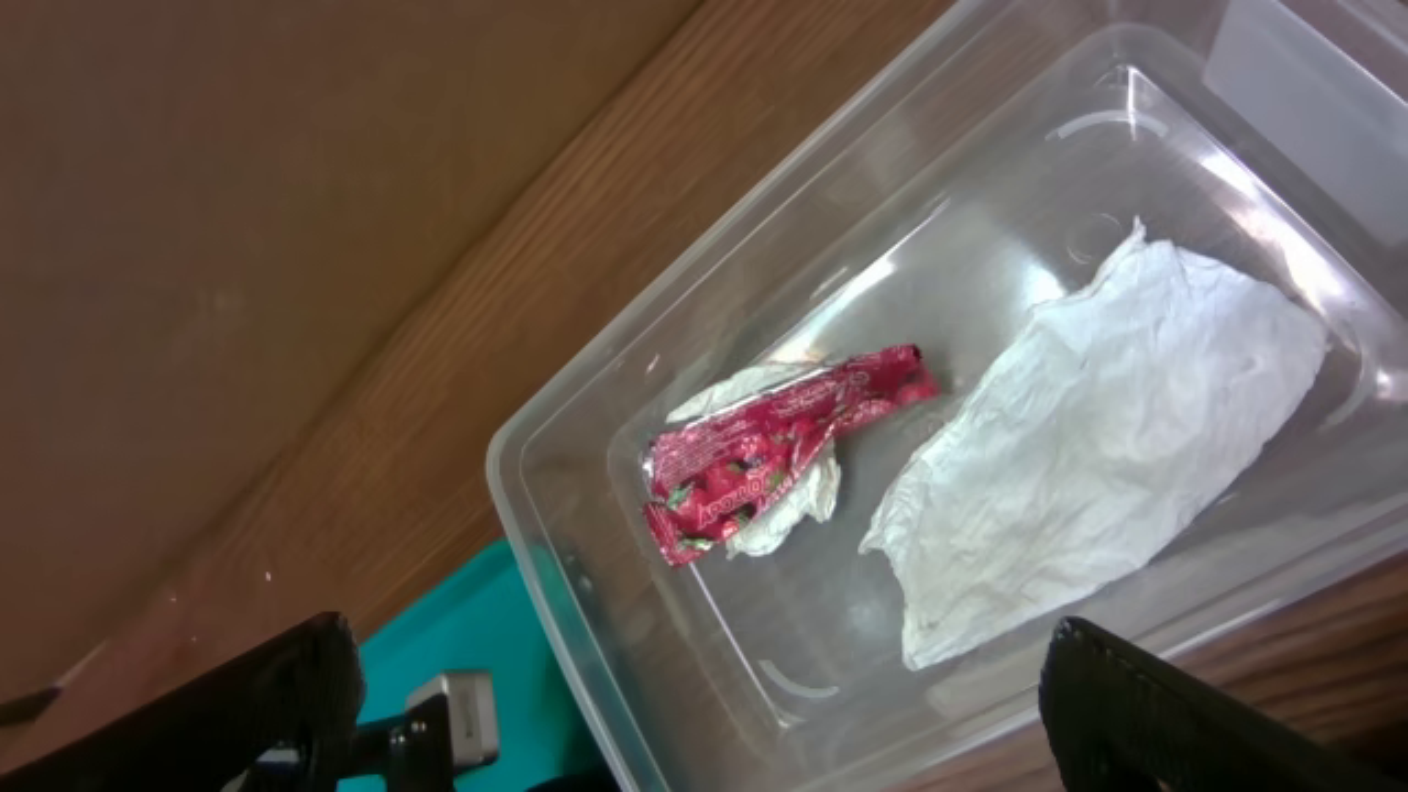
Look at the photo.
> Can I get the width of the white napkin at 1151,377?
8.9 centimetres
